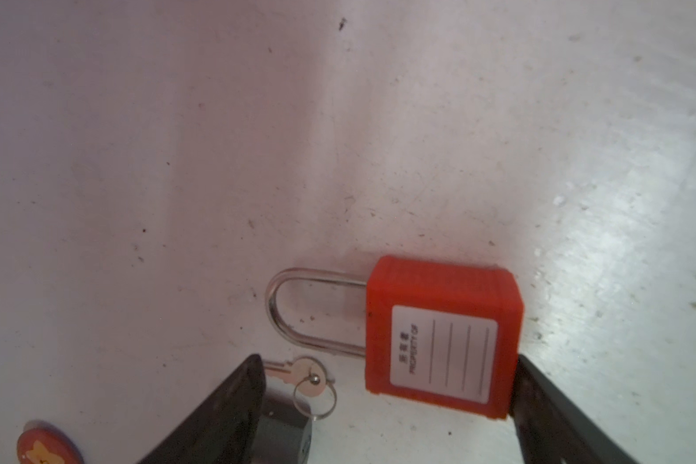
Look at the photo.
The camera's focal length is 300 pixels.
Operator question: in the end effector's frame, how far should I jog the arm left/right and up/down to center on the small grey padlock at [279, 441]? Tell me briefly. Move 4.4 cm to the left and 5.3 cm down.
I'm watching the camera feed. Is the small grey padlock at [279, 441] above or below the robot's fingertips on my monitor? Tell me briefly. The small grey padlock at [279, 441] appears below the robot's fingertips in the picture.
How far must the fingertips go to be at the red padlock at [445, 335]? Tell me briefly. The gap is 2.5 cm.
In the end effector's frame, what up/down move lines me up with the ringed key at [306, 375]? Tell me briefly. It's 3.2 cm down.
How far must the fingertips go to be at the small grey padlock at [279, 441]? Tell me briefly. The gap is 7.0 cm.
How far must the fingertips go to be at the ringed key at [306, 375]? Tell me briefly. The gap is 5.1 cm.
